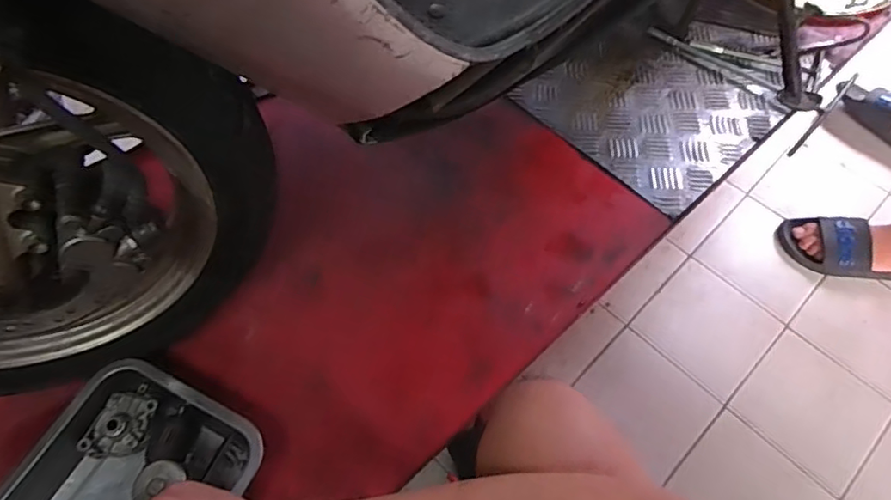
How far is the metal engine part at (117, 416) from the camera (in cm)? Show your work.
Opposite edges: (148, 385), (97, 458)
True span: about 9.6 cm
Apparent span = sqrt((148 - 97)^2 + (458 - 385)^2) = 89 px
Focal length: about 550 px
Distance from the camera = focal length * true span / apparent span = 550 * 9.6 / 89 = 59.3 cm
